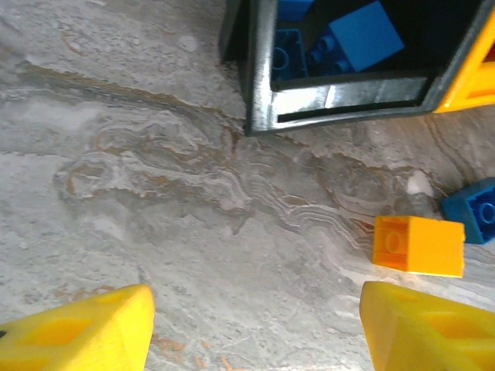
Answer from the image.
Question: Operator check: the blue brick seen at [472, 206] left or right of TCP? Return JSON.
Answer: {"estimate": "right"}

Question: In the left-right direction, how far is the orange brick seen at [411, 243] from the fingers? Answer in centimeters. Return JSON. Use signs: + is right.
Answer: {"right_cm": 8.8}

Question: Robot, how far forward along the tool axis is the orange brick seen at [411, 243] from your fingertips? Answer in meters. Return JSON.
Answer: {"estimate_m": 0.070}

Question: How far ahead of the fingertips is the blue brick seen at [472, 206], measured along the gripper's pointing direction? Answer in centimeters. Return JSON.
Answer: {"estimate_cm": 10.7}

